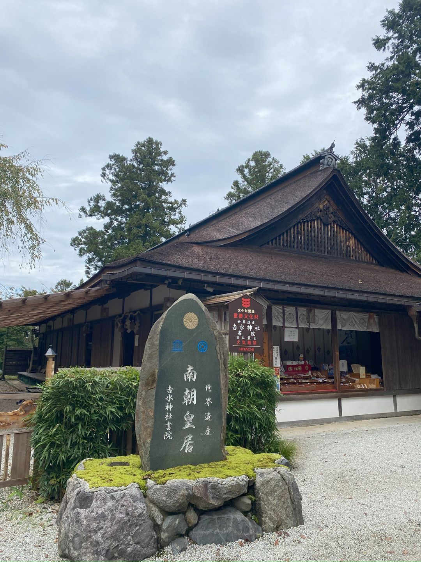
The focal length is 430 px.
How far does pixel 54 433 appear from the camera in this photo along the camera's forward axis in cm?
446

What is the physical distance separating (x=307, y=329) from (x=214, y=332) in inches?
343

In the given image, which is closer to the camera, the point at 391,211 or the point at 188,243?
the point at 188,243

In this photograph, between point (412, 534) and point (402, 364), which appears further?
point (402, 364)

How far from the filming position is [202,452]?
4.02m

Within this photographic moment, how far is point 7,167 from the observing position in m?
10.9

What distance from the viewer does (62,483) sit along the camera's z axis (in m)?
4.39

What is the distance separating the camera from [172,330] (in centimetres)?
396

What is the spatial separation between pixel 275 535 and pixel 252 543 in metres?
0.24

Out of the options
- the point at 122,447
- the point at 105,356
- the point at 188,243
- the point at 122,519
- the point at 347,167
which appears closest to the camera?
the point at 122,519

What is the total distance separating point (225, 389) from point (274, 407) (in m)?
1.89

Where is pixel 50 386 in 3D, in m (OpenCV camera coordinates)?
(-1.71, 1.13, 4.55)

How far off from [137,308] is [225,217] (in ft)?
13.5

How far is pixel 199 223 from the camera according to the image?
461 inches

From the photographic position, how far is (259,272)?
8938mm

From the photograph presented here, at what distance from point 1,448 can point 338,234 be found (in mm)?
10767

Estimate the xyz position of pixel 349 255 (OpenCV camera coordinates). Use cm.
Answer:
(425, -77, 1298)

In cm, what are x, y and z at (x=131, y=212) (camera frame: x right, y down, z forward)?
(-554, -481, 2977)

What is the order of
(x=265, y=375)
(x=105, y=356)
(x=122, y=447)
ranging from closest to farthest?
(x=122, y=447) < (x=265, y=375) < (x=105, y=356)

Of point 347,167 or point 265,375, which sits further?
point 347,167

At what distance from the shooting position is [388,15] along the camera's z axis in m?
21.8

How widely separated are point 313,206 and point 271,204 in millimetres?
1400

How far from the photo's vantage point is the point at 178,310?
158 inches
